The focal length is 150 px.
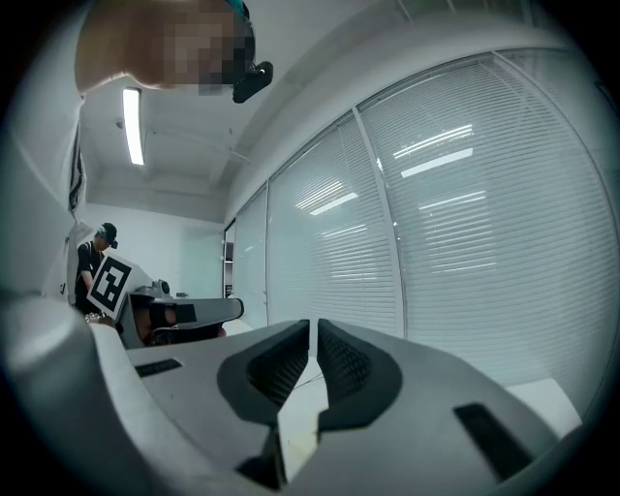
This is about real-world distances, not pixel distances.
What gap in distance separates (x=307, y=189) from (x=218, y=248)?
8.530 ft

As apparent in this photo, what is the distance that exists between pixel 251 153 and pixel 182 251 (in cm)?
223.1

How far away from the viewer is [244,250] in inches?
69.65

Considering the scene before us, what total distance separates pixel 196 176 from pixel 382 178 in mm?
3639

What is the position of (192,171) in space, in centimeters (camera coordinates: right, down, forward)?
(-248.5, -156.3, 236.8)

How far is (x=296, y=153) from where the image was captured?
1168 millimetres

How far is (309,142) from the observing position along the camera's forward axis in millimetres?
1060

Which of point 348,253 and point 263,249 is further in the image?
point 263,249

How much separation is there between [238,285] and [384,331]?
70.84 inches

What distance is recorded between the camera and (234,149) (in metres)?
2.178

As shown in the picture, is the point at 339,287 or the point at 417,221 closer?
the point at 417,221

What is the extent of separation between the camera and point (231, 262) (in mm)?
2816

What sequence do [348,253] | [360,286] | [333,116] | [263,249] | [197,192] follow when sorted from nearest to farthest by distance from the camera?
[360,286] → [348,253] → [333,116] → [263,249] → [197,192]

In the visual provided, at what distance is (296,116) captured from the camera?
4.191ft

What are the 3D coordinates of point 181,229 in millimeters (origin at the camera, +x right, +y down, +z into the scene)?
(-2557, -345, 2329)

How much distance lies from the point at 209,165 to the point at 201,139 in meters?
0.861

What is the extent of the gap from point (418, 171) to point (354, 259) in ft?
1.645

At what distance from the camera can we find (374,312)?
59.2 centimetres

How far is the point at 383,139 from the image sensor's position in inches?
24.91

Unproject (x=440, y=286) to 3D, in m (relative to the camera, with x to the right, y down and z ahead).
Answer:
(0.471, 0.145, 0.422)

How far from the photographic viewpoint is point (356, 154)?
74.8 centimetres

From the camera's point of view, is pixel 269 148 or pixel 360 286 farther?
pixel 269 148

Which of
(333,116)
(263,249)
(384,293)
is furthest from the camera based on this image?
(263,249)
